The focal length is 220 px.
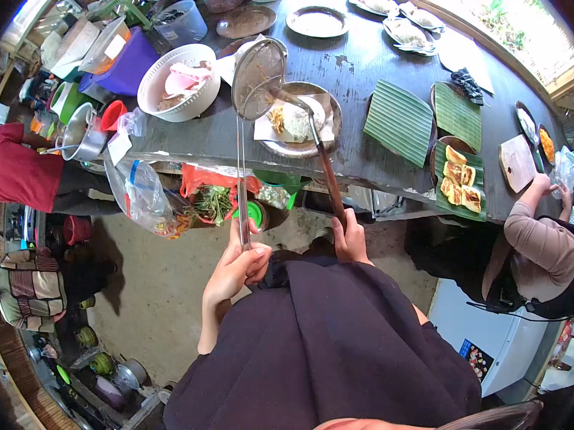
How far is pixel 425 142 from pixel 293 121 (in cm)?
30.3

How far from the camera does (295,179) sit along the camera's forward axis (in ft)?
2.650

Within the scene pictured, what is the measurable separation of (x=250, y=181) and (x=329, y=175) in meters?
0.594

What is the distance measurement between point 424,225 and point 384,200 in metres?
0.495

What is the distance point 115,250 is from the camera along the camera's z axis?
4.818ft

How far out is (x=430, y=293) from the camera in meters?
1.283

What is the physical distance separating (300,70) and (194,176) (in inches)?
25.46

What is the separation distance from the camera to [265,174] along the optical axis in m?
0.833

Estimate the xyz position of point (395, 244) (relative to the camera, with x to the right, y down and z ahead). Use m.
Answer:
(0.723, 0.192, 1.324)

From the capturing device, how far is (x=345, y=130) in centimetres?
45.8

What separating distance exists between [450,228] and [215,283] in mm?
1276

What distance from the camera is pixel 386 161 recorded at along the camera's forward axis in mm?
447

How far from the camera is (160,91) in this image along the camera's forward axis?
43.8 cm

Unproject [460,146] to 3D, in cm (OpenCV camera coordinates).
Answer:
(43.9, -17.8, 40.6)

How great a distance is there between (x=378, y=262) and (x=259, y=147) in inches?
49.35

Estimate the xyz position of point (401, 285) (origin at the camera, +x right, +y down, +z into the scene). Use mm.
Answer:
(797, 481, 1320)

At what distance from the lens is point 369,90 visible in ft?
1.493

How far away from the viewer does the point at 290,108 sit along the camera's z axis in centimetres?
42.8
